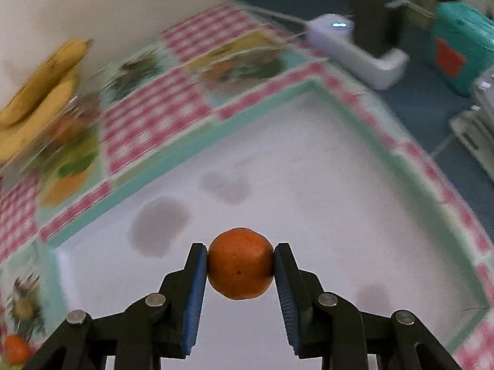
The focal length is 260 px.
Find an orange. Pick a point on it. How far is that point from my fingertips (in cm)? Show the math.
Where the fingertips would meet: at (239, 255), depth ≈ 12.9 cm
Orange: at (240, 263), depth ≈ 11.2 cm
Ahead = object depth - fingertip depth = 11.2 - 12.9 = -1.7 cm
Right of the fingertips ≈ 0.0 cm
Down from the fingertips ≈ -0.1 cm
Total distance = √(ahead² + right² + down²) = √((-1.7)² + 0.0² + (-0.1)²) = 1.7 cm
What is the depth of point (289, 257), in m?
0.104
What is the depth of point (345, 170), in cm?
19.4
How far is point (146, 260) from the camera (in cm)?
19.9
